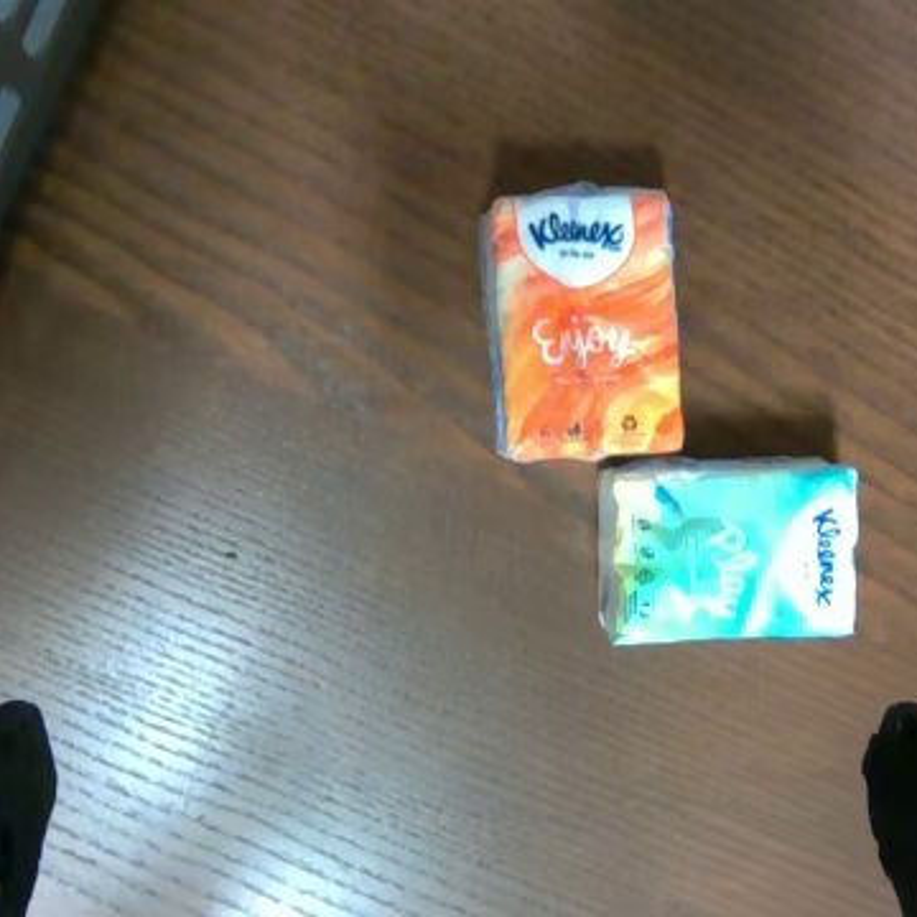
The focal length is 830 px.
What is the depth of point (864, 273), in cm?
26.6
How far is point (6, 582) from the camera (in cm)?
25.3
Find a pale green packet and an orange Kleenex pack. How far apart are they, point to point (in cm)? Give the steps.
Pale green packet: pixel (727, 533), depth ≈ 23.7 cm
Orange Kleenex pack: pixel (579, 240), depth ≈ 22.9 cm
Difference in the image plane ≈ 9.3 cm
Depth difference = 23.7 − 22.9 = 0.8 cm
Distance = √(difference in the image plane² + depth difference²) = √(9.3² + 0.8²) = 9.3 cm
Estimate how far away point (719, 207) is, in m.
0.260
